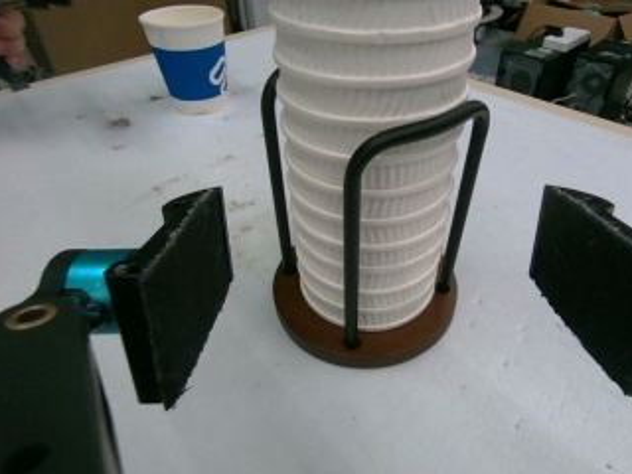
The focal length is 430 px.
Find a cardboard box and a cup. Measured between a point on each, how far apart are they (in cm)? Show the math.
Cardboard box: at (617, 20), depth ≈ 206.7 cm
Cup: at (182, 26), depth ≈ 38.8 cm
Offset across the image ≈ 169.1 cm
Depth offset = 206.7 - 38.8 = 167.9 cm
Straight-line distance = √(offset across the image² + depth offset²) = √(169.1² + 167.9²) = 238.3 cm
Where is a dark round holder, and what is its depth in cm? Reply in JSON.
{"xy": [380, 348], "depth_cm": 21.6}
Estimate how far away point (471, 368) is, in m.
0.22
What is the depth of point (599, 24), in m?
2.14
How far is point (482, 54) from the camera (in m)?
2.64
